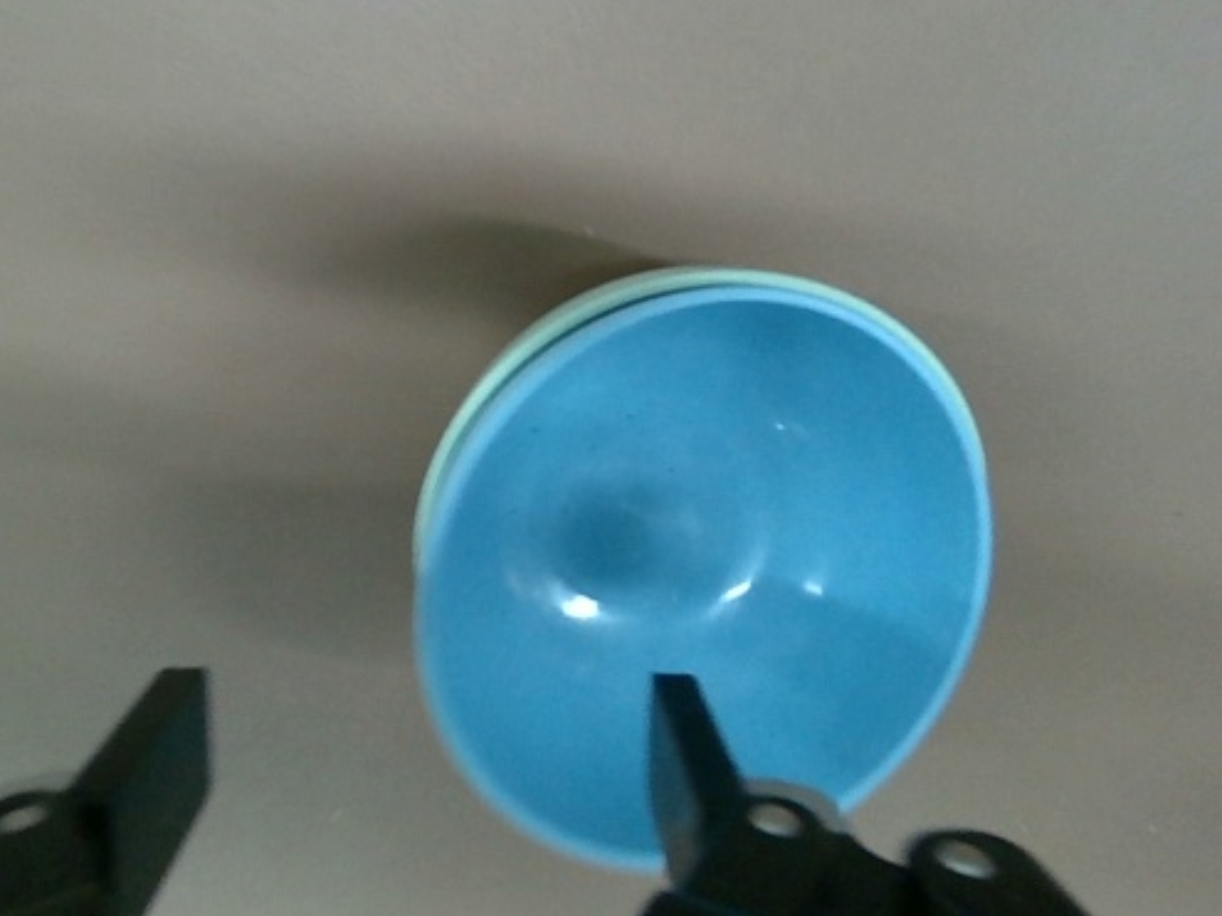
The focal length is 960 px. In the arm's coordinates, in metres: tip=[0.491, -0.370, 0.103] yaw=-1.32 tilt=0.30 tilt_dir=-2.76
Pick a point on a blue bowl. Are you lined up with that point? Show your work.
Blue bowl: pixel (729, 537)
Spot straight below the gripper: (433, 503)
Offset right in the image ≈ 0.081 m
Offset up in the image ≈ -0.030 m
Image right, in the arm's axes = (cos(yaw), sin(yaw)) = (cos(-1.32), sin(-1.32)) = (0.248, -0.969)
Image up, in the arm's axes = (-sin(yaw), cos(yaw)) = (0.969, 0.248)
Move = offset right × image right + offset up × image up = 0.081 × (0.248, -0.969) + (-0.030) × (0.969, 0.248) = (-0.009, -0.086) m
New position = tip + move = (0.491, -0.370) + (-0.009, -0.086) = (0.482, -0.456) m
Distance to move = √((-0.009)² + (-0.086)²) = 0.086 m
Lined up (within 0.02 m)? 0.086 ≥ 0.02, so no
